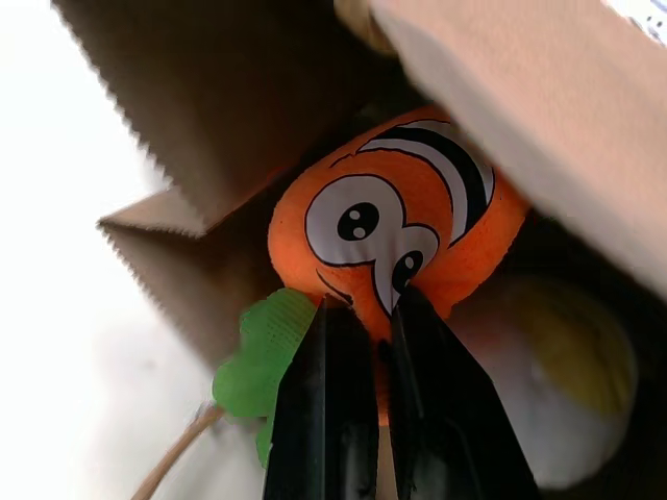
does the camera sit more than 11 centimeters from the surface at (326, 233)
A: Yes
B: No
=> B
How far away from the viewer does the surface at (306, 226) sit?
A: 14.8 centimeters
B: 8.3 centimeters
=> B
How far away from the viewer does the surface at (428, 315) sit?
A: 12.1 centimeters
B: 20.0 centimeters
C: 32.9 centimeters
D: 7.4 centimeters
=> D
